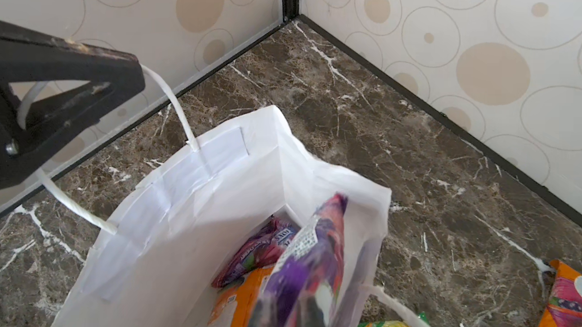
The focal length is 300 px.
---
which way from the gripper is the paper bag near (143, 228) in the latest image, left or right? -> left
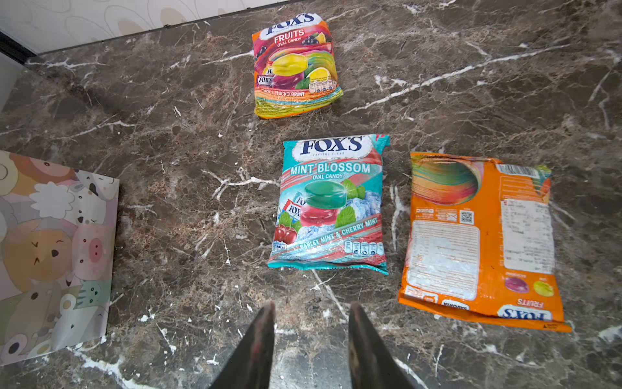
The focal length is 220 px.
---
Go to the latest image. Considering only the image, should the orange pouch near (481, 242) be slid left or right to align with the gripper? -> left
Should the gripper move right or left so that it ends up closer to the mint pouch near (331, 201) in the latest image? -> right
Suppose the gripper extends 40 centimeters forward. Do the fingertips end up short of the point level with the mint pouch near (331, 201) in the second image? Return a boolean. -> false
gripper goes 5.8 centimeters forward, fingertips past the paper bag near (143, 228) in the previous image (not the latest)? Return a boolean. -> false
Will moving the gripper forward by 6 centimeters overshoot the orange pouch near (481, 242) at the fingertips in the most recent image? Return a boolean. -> false
